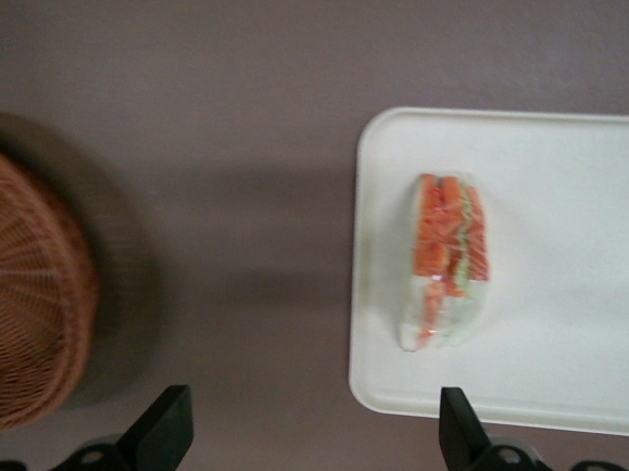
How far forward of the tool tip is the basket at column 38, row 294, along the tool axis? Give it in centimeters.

~22.2 centimeters.

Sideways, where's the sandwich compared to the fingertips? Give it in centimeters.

Right: 7.1 centimeters.

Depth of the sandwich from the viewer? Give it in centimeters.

~25.5 centimeters.

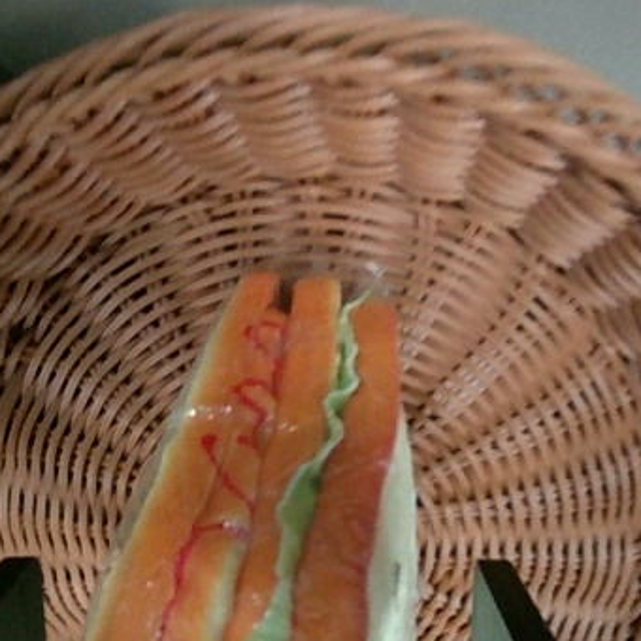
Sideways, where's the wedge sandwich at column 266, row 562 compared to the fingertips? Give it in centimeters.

Right: 0.3 centimeters.

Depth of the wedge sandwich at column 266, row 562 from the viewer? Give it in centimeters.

~12.5 centimeters.

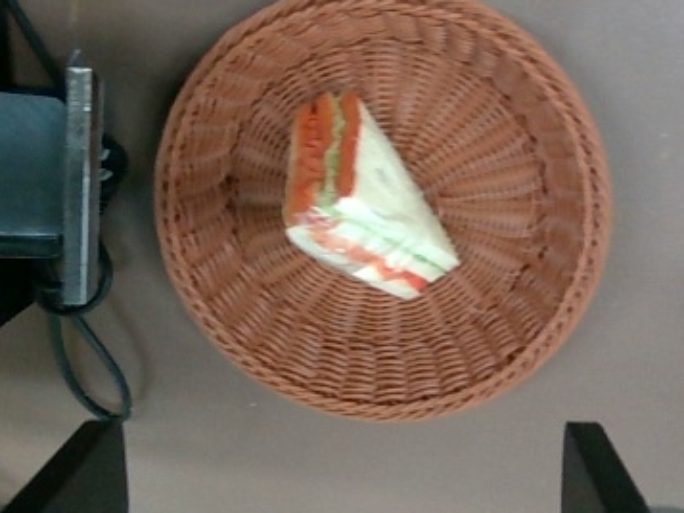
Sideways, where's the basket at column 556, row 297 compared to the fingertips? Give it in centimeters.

Right: 11.3 centimeters.

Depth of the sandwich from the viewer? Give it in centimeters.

~39.8 centimeters.

